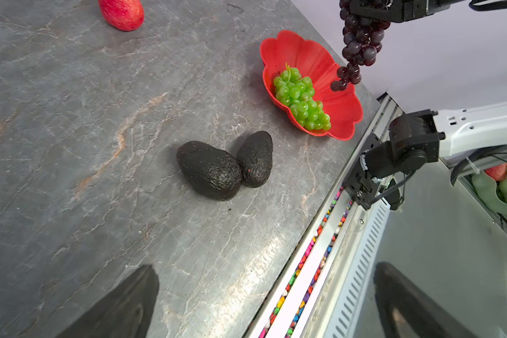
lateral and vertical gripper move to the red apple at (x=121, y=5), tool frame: left 0.194 m and up 0.124 m
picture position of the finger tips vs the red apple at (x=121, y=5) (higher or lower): lower
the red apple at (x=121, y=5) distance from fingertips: 0.387 m
